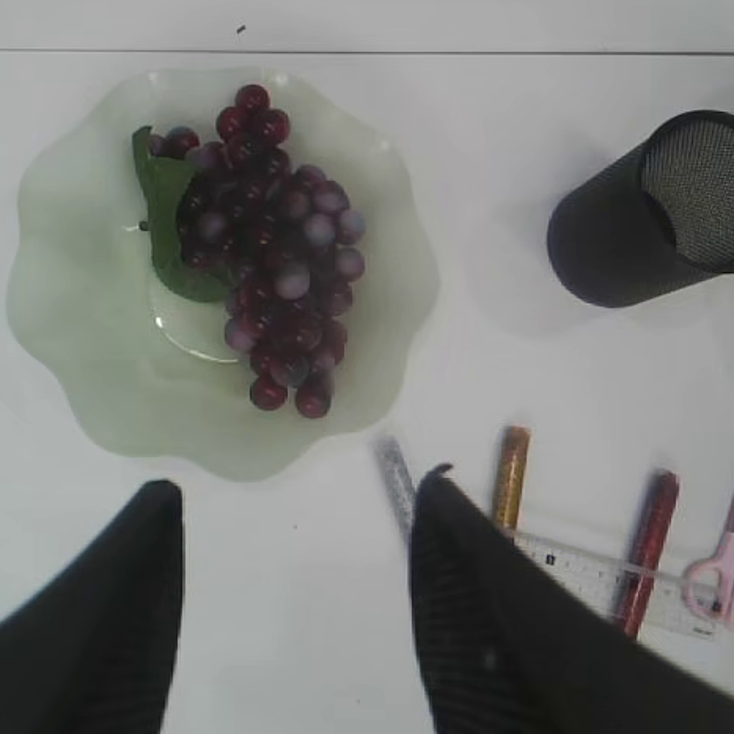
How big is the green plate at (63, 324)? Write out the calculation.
Real size ≈ 21.4 cm
Opposite edges: (19, 221), (431, 317)
Apparent size = √((431 - 19)² + (317 - 221)²) = 423 px
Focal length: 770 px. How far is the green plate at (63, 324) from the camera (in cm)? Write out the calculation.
Distance = focal length · real size / apparent size = 770 · 21.4 / 423 = 39.0 cm
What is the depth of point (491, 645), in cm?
8.1
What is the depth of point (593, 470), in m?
0.45
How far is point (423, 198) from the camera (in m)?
0.47
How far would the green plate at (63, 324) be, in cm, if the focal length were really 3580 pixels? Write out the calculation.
Distance = focal length · real size / apparent size = 3580 · 21.4 / 423 = 181.1 cm
